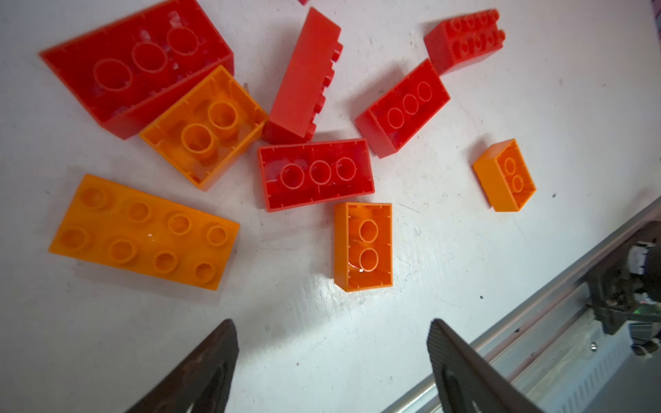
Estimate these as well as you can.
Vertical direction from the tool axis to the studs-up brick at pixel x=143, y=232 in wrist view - Up.
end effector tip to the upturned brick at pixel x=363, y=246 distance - 5.8 cm.
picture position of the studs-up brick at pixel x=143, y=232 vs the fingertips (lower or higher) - Higher.
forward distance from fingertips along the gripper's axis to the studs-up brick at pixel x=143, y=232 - 2.4 cm.
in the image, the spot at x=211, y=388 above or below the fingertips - Below.
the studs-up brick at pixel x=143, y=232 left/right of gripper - Left.
